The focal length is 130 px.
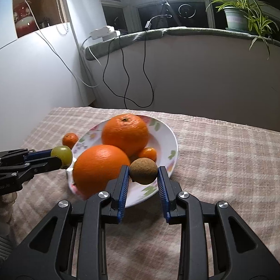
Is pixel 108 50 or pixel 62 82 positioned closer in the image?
pixel 108 50

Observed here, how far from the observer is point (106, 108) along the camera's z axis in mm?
765

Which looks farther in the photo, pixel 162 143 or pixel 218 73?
pixel 218 73

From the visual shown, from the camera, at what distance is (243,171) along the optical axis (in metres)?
0.153

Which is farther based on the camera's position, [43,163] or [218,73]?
[218,73]

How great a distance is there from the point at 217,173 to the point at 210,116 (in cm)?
45.1

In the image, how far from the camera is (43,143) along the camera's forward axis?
0.318 meters

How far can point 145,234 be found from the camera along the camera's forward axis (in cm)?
13.0

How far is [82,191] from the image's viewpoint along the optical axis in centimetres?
13.3

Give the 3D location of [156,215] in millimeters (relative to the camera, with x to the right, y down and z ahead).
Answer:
(21, 95, 146)

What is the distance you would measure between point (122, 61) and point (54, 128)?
389 mm

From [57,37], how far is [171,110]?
68.8cm

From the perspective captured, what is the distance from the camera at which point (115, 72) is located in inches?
21.87

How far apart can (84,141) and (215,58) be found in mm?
493

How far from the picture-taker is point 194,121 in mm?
255

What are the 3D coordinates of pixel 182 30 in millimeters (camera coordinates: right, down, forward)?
(149, -387, 331)

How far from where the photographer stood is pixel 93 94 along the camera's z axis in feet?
2.420
